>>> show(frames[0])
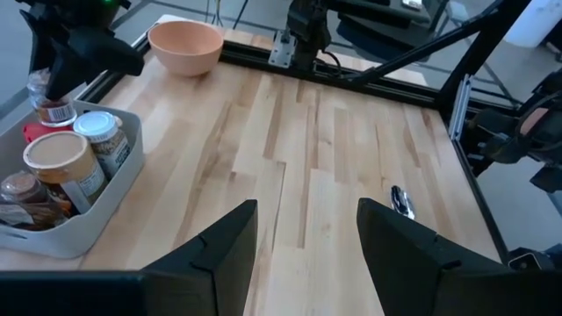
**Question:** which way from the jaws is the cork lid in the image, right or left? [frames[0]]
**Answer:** left

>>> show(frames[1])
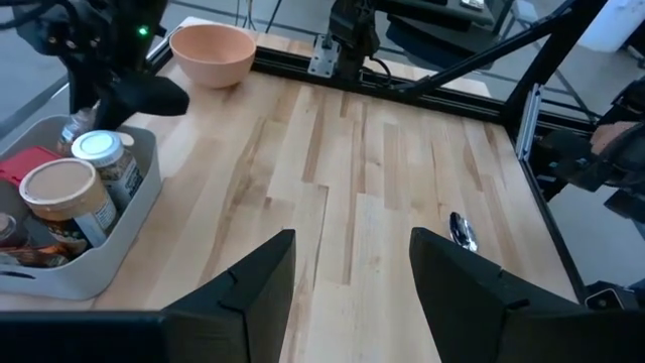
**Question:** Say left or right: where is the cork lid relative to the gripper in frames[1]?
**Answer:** left

